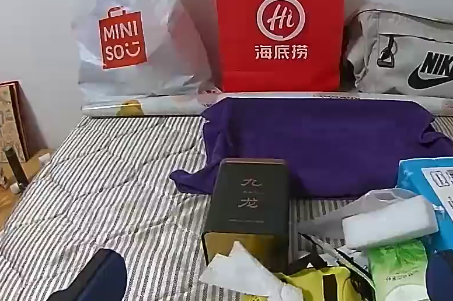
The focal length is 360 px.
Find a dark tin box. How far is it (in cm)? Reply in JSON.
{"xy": [248, 212], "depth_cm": 33.3}
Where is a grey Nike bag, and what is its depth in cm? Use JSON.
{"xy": [429, 57], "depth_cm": 62.1}
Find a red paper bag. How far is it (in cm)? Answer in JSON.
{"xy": [281, 20], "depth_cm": 60.6}
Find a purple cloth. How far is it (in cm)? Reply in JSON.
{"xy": [330, 148], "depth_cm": 53.4}
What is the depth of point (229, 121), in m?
0.536
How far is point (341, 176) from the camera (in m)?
0.431
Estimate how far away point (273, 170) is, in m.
0.391
